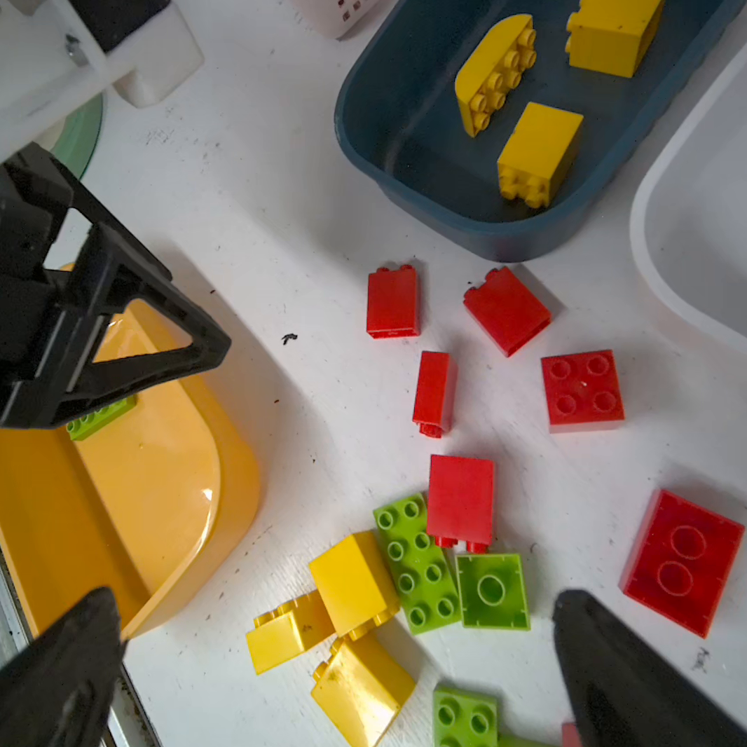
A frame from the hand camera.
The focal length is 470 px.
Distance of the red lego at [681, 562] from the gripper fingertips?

7.9 inches.

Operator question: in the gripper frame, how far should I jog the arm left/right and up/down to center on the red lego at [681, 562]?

6.3 inches to the right / 3.5 inches down.

